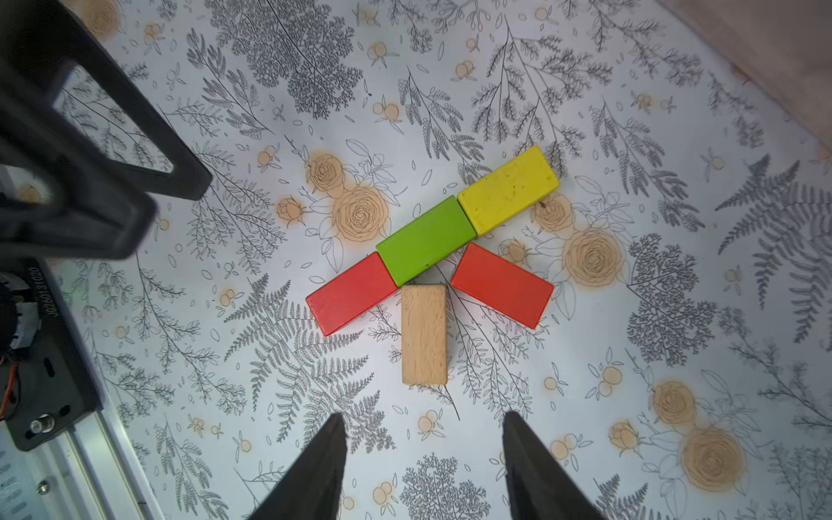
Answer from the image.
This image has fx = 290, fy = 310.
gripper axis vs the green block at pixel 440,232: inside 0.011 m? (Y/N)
N.
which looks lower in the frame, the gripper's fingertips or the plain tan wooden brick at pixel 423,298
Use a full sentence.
The gripper's fingertips are lower in the frame.
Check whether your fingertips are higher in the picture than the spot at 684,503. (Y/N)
Y.
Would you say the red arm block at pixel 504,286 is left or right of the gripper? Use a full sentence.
To line up with the red arm block at pixel 504,286, the gripper must shift right.
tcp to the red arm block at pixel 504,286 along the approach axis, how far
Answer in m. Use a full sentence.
The fingertips would draw level with the red arm block at pixel 504,286 after a forward move of 0.096 m.
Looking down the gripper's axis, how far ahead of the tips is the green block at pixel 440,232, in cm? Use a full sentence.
Ignoring sideways offset, the green block at pixel 440,232 is ahead of the fingertips along the approach axis by 11.4 cm.
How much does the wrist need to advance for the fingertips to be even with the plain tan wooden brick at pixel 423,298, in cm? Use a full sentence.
Looking down the gripper's axis, the fingertips are behind the plain tan wooden brick at pixel 423,298 by 9.6 cm.
